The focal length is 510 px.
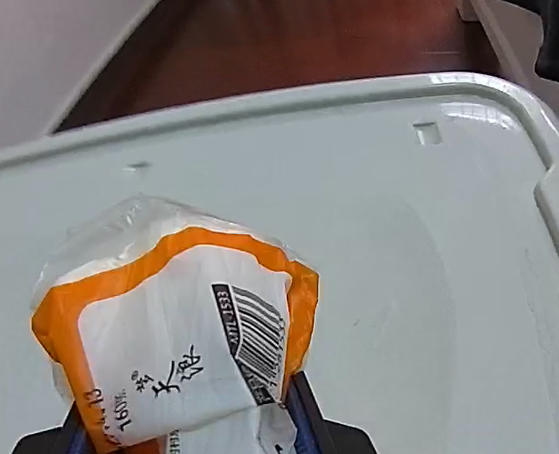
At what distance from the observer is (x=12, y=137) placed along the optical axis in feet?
3.112

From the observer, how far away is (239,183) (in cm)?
36.6

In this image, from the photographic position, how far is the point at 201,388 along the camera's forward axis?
0.302 ft

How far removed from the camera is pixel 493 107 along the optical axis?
1.231ft

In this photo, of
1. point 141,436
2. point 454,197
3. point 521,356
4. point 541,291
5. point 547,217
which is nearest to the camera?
point 141,436

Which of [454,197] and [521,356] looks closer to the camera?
[521,356]

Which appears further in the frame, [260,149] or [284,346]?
[260,149]

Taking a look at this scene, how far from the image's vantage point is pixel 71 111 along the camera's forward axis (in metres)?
1.134

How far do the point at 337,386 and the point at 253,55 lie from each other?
1234 mm

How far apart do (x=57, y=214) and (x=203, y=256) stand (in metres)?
0.328

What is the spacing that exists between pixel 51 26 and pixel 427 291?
111.9 centimetres

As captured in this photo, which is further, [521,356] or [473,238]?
[473,238]

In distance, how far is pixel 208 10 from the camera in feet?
5.526

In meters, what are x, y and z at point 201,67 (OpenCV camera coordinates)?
(-0.202, -0.437, 1.346)

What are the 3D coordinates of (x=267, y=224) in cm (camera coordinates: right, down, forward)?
(-0.8, -0.2, 33.2)

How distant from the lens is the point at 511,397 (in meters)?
0.219

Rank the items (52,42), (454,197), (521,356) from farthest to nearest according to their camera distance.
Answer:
(52,42) > (454,197) > (521,356)

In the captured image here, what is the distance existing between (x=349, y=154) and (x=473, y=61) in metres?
0.949

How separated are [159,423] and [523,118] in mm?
361

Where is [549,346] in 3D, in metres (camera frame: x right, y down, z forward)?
(0.141, 0.057, 0.233)

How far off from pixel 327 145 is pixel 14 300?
9.99 inches

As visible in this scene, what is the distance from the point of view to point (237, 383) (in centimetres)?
9.2

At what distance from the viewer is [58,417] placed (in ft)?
0.828
